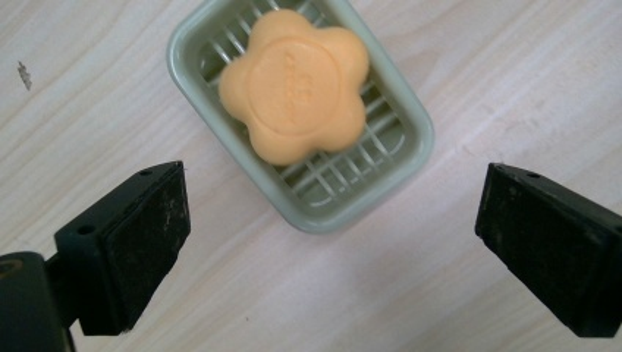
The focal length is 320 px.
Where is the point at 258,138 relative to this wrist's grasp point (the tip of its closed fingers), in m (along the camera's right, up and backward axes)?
(-0.032, 0.018, -0.022)

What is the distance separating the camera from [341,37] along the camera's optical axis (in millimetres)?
129

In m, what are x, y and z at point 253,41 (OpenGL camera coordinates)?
(-0.024, 0.055, -0.131)

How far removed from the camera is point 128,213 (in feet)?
0.228

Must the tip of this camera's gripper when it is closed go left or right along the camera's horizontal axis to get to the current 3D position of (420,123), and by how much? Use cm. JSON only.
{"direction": "right", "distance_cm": 4.3}

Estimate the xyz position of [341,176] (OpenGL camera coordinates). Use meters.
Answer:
(0.016, 0.000, -0.170)

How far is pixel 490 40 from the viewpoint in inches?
6.68

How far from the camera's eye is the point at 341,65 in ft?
0.419

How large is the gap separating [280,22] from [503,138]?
0.448 ft

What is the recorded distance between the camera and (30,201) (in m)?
0.199

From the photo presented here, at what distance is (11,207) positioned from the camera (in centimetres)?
20.0

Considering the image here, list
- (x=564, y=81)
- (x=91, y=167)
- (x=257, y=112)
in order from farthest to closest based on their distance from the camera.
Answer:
(x=91, y=167) > (x=564, y=81) > (x=257, y=112)

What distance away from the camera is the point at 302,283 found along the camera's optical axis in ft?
0.653

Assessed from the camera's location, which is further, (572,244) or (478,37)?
(478,37)

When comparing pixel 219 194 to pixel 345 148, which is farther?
pixel 219 194

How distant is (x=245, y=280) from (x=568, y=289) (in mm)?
169

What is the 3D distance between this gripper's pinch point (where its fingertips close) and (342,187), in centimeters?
5.5

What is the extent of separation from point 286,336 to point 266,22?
0.184 m

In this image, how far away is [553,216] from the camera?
7.0 cm

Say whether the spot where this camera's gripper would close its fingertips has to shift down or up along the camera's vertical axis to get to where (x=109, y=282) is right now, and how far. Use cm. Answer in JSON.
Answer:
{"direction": "down", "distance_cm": 1.9}

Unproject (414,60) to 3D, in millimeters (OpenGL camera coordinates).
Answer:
(56, 63, -173)

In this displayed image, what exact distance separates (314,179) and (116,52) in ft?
0.442

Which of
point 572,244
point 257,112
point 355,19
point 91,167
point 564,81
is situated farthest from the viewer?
point 91,167

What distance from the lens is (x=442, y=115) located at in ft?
0.582

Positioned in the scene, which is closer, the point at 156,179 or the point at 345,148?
the point at 156,179

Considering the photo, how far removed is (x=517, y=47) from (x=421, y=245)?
4.77 inches

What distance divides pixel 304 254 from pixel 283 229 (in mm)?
20
